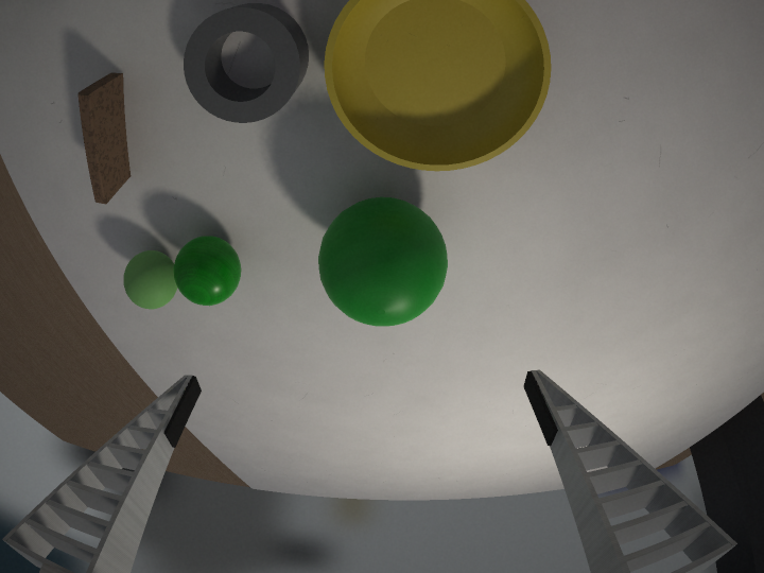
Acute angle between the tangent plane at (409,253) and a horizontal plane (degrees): 52
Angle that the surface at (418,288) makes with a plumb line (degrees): 54
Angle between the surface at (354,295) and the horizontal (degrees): 24
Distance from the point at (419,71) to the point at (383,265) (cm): 8.7
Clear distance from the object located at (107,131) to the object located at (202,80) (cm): 4.7
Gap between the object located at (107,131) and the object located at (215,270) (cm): 5.3
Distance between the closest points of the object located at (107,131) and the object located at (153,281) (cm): 5.0
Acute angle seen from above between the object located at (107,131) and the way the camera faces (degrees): 15
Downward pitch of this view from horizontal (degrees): 43
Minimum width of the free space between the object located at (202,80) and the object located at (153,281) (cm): 11.4
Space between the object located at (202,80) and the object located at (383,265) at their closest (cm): 5.7
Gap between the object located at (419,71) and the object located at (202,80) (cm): 1.1
